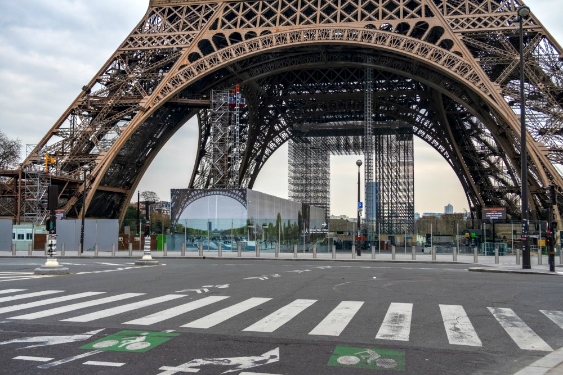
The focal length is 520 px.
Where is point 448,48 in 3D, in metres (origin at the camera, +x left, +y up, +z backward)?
(-11.55, 9.59, -35.56)

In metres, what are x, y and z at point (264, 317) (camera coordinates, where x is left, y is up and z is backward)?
(0.30, -2.25, -8.93)

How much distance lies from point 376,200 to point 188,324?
59551 mm

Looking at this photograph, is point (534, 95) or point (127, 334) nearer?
point (127, 334)

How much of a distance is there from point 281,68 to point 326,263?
2095cm

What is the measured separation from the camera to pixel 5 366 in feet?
19.1

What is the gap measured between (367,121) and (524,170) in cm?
2152

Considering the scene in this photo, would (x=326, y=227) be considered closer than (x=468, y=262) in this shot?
No

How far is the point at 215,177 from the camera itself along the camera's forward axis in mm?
45969

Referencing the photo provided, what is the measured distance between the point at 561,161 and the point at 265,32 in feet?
69.5

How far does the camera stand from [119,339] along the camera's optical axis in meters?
7.20

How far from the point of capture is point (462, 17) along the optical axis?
110 feet

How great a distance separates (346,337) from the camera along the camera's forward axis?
7.41m

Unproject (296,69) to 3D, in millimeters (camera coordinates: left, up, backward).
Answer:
(-1287, 10150, -44469)

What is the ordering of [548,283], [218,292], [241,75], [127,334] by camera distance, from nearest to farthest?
[127,334]
[218,292]
[548,283]
[241,75]

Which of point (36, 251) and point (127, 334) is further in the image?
point (36, 251)

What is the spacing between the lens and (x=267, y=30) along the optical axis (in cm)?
3641

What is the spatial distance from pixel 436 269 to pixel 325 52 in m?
23.5

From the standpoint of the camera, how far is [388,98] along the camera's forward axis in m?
53.0

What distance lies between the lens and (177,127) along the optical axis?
45.7 meters

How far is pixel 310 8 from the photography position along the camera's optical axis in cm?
4012

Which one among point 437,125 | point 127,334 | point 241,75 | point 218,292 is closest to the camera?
point 127,334

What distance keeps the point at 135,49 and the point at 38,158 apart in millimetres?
10371
